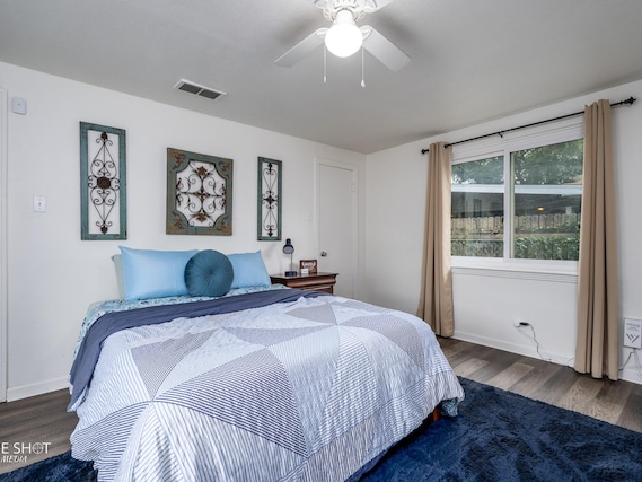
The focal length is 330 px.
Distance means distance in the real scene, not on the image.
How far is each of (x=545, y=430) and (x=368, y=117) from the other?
2855mm

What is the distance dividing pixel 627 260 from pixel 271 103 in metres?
3.25

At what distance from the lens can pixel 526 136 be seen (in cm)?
320

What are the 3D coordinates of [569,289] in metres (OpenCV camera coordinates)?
(2.21, 0.43, 2.91)

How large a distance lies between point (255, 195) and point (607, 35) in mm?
3024

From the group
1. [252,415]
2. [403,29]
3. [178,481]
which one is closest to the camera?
[178,481]

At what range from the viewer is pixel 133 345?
1.41 meters

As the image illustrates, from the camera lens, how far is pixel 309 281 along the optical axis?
3.60m

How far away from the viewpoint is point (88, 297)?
2604 millimetres

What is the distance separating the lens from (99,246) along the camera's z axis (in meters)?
2.66

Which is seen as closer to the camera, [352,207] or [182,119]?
[182,119]

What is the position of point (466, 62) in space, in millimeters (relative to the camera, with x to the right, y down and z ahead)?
(1019, -1249, 2290)

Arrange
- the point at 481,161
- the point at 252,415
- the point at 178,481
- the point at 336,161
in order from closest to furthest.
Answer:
the point at 178,481 → the point at 252,415 → the point at 481,161 → the point at 336,161

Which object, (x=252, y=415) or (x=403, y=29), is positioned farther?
(x=403, y=29)

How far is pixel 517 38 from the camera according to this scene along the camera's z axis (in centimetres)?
201

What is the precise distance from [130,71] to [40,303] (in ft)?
6.03

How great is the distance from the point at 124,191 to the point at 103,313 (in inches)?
45.7

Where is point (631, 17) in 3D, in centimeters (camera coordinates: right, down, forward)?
(173, -125, 183)

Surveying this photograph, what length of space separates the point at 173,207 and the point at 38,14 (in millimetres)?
1541

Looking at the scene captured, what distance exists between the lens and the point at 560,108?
117 inches

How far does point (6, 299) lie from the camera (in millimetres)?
2291

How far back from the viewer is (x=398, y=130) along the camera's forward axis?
3.70m

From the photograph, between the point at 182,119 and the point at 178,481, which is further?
the point at 182,119
